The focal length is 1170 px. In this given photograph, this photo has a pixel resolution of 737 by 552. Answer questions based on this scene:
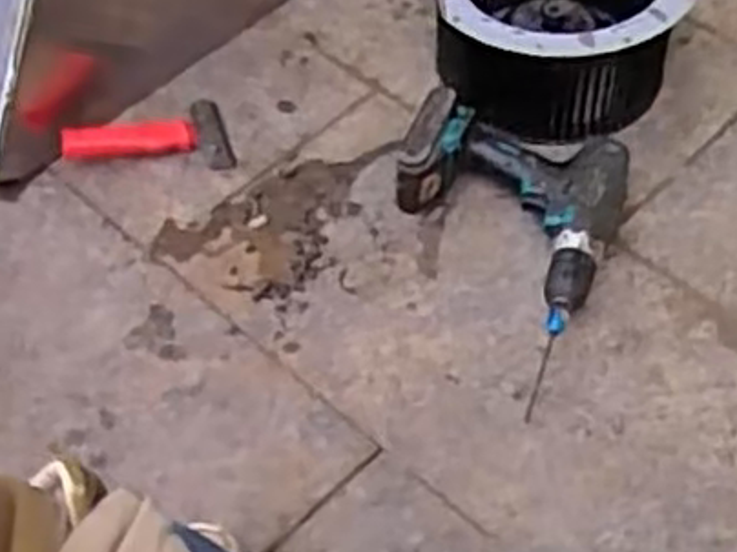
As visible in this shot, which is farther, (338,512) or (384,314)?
(384,314)

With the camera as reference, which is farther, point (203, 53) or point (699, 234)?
point (203, 53)

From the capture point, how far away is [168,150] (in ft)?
3.814

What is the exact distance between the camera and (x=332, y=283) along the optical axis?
1.058m

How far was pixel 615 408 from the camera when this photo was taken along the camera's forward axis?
3.167 ft

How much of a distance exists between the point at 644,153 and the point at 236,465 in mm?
501

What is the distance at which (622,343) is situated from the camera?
1.007m

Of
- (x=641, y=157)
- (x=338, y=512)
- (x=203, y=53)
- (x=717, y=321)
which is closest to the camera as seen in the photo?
(x=338, y=512)

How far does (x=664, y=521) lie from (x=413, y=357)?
24.9 cm

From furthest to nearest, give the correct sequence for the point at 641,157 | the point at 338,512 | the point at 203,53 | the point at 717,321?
the point at 203,53 > the point at 641,157 > the point at 717,321 > the point at 338,512

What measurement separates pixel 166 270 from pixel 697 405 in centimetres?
49.0

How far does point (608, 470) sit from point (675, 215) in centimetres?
28.3

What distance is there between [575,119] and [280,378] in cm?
40.6

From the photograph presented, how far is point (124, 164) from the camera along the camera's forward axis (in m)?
1.165

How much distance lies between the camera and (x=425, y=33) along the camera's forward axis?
1286 mm

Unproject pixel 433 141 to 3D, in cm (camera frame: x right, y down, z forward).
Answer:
(6.0, -12.5, 107.8)

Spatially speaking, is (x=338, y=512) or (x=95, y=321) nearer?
(x=338, y=512)

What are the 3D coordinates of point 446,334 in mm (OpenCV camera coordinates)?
(68, 51, 1018)

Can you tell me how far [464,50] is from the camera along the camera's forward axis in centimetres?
115.6

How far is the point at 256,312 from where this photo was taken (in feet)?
3.441

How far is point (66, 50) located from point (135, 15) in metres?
0.113

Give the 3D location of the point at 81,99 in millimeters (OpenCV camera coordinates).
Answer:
(-296, -183, 1216)

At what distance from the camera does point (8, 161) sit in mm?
1138
